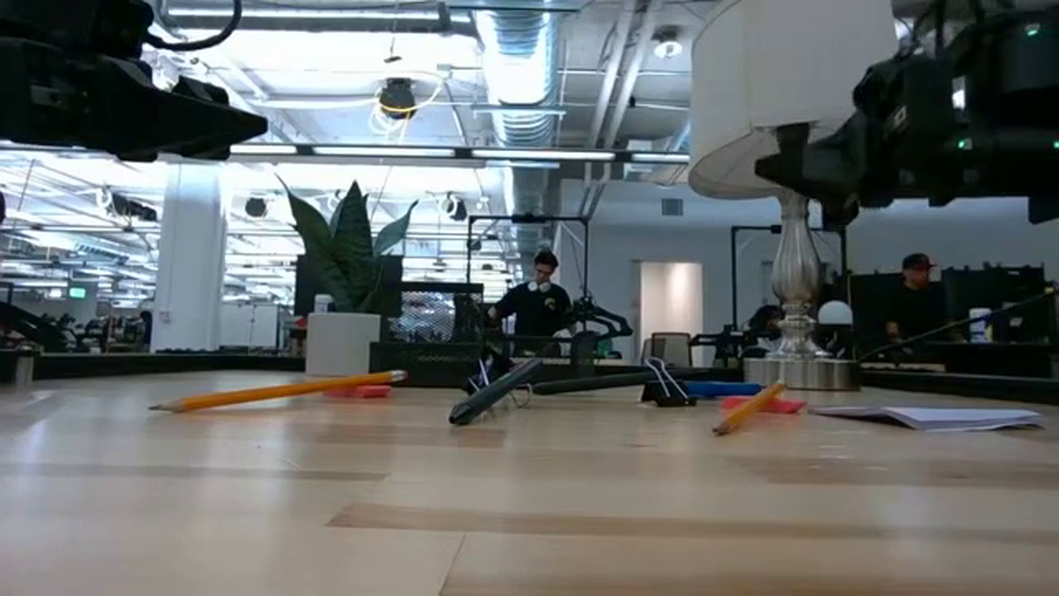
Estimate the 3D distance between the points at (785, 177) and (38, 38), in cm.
49.1
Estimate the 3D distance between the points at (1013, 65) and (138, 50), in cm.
63.6
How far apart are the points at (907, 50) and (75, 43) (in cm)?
57.5
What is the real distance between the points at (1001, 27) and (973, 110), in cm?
5.9
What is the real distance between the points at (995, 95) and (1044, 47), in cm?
3.8
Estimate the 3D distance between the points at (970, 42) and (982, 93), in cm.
4.5
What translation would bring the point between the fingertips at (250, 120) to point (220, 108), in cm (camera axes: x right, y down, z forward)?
-0.9, -0.1, -2.1
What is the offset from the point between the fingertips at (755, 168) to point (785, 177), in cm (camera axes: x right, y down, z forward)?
1.7, 1.1, -1.5
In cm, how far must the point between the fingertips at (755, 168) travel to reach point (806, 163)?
3.8
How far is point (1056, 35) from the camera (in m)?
0.390
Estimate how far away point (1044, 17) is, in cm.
38.8
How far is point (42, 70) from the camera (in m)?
0.317
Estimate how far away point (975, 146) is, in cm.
38.6
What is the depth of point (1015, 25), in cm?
39.1
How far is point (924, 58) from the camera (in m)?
0.391
